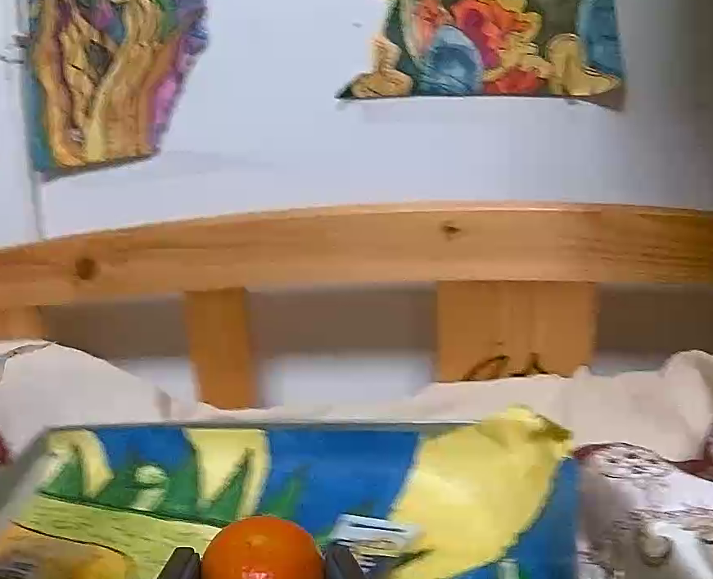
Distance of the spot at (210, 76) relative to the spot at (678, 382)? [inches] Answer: about 16.7 inches
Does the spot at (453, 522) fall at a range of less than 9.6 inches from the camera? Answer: no
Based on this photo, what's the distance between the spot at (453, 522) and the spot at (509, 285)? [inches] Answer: about 7.3 inches
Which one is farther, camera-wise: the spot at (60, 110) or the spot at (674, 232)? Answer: the spot at (60, 110)
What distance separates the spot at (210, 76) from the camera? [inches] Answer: about 19.5 inches
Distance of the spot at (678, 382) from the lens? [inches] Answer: about 13.7 inches
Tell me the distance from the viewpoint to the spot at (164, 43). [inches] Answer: about 19.4 inches
